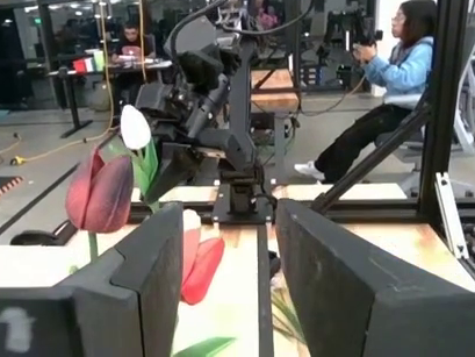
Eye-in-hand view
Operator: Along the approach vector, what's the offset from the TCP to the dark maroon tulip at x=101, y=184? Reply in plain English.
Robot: Along where the gripper points, the separation between its tips and the dark maroon tulip at x=101, y=184 is 8.6 centimeters.
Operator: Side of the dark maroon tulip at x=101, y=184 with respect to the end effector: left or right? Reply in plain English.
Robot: In the photo, the dark maroon tulip at x=101, y=184 is found to the left of the gripper.
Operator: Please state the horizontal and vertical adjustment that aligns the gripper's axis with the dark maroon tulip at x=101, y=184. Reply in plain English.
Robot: In the end effector's frame, pointing the fingers straight at the dark maroon tulip at x=101, y=184 calls for a shift of 6.2 centimeters to the left and 3.0 centimeters down.
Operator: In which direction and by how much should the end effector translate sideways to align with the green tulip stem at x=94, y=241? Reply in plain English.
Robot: The left/right displacement of the green tulip stem at x=94, y=241 relative to the tool tip is 7.0 centimeters to the left.
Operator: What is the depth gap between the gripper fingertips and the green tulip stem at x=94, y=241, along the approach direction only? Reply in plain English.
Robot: The approach depth from the fingertips to the green tulip stem at x=94, y=241 is about 8.6 centimeters.
